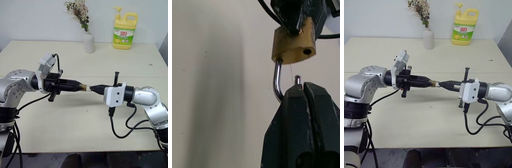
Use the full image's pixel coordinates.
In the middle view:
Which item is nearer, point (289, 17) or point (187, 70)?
point (289, 17)

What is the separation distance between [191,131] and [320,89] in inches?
7.04

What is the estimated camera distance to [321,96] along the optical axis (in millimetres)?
74

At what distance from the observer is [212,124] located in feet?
0.811

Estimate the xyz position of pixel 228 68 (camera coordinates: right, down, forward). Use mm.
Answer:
(-39, -22, 305)

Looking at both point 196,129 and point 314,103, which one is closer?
point 314,103

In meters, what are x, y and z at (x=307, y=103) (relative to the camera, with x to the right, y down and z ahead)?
(0.019, 0.007, 0.074)

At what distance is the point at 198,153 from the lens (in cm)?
22.1

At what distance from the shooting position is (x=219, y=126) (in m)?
0.253

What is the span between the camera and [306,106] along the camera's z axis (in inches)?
2.84

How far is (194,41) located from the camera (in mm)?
284

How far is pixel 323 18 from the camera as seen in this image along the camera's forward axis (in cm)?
13.1

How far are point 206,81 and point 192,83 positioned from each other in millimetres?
20

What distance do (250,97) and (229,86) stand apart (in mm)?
39

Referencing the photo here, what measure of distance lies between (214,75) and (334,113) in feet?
0.761

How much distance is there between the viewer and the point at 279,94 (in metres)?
0.118

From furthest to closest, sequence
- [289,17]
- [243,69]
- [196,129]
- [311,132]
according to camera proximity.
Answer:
1. [243,69]
2. [196,129]
3. [289,17]
4. [311,132]
